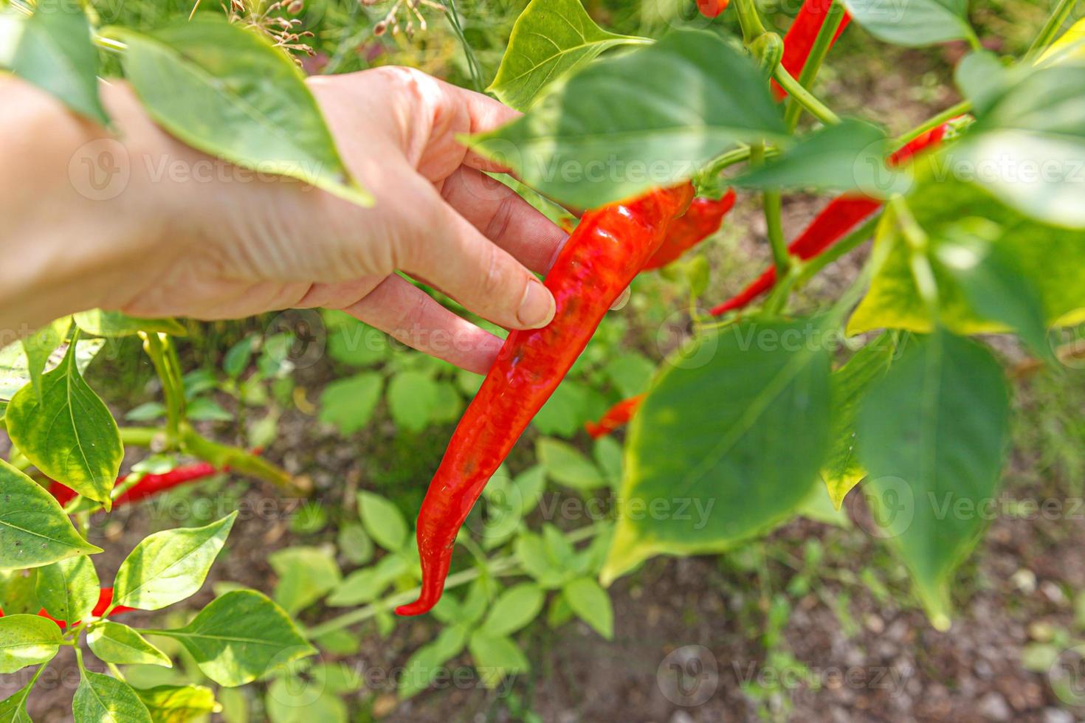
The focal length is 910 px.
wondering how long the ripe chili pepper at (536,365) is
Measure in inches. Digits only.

6.1

